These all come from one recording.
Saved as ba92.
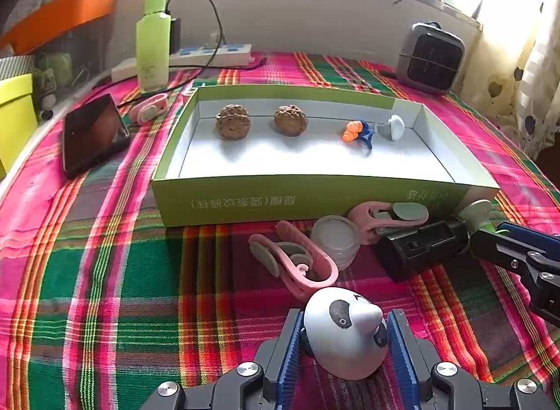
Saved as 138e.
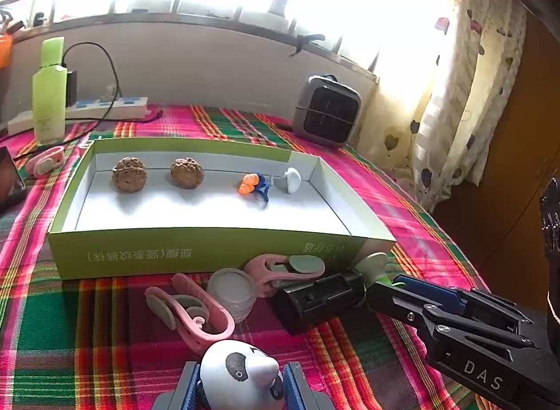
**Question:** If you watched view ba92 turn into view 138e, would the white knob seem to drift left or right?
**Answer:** Left

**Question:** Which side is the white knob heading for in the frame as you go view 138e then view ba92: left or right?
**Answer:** Right

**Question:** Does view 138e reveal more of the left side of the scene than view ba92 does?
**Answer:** No

